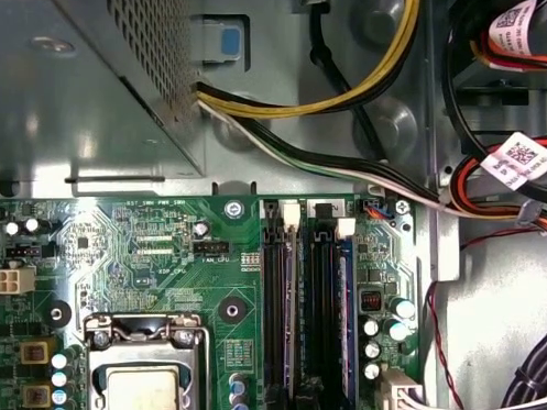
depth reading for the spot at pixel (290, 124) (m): 0.202
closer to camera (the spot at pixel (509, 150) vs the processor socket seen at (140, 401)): spot at pixel (509, 150)
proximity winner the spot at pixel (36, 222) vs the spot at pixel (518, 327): spot at pixel (36, 222)
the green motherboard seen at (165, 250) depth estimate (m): 0.186
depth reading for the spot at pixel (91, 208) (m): 0.186
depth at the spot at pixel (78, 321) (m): 0.181
